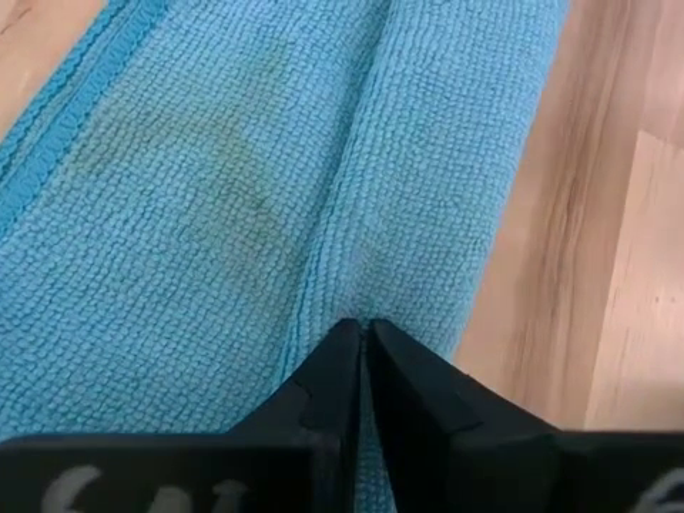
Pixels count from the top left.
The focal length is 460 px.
From the viewpoint of this photo, the point at (488,46) is 11.8 cm away.
Measured from the camera, the point at (39,141) is 9.6 cm away.
Comparing the point at (527,291) and the point at (184,398), the more distant object is the point at (527,291).
Measured from the camera, the point at (327,415) is 6.3 cm away.
